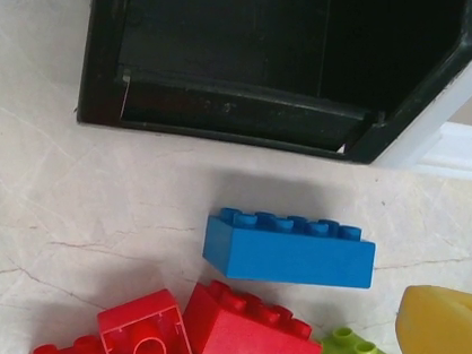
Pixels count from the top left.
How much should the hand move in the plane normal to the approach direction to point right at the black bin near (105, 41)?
2.1 cm left, then 4.0 cm up
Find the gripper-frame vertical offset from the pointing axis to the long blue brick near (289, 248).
3.9 cm down
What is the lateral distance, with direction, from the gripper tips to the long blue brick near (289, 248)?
4.5 cm right
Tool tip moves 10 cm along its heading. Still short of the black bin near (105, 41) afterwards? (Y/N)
N
